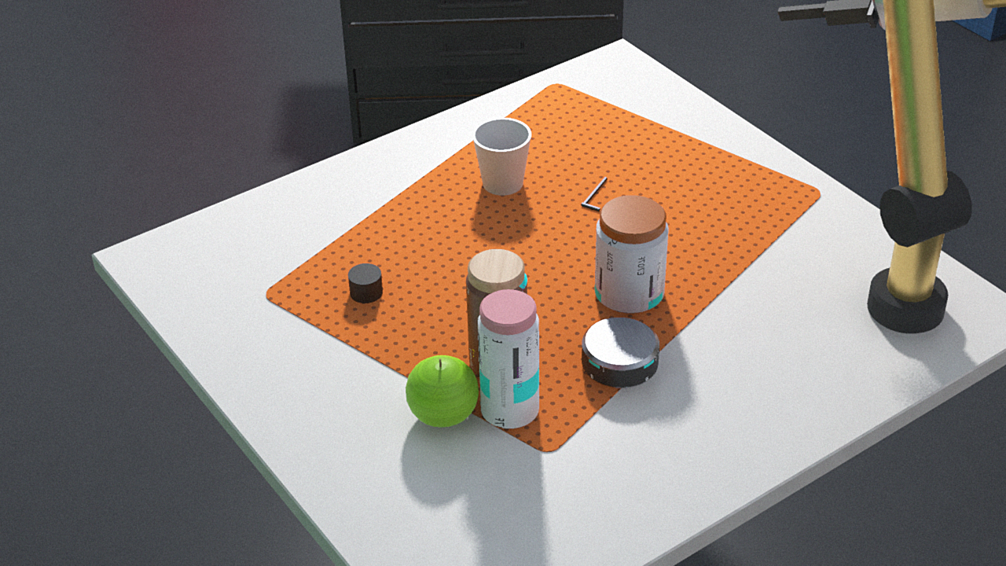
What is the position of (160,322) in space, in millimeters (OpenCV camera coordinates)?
(-395, 46, 1798)

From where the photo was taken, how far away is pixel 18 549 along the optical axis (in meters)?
2.330

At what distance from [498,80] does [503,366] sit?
147.3cm

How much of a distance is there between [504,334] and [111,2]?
230.2cm

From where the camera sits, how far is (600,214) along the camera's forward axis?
174.8 centimetres

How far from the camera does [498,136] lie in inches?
77.96

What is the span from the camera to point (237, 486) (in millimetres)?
2419

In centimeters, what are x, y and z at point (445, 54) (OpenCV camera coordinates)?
(-10.6, -41.9, 286.4)

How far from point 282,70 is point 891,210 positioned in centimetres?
190.8

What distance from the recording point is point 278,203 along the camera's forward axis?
196.8cm

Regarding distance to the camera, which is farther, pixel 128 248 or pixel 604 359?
pixel 128 248

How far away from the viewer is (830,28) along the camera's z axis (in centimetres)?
343.0

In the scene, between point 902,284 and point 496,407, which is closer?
point 496,407

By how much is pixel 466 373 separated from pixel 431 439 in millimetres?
81

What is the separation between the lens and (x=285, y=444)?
1.646m

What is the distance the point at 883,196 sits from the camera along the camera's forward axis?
5.576ft

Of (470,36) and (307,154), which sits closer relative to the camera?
(470,36)
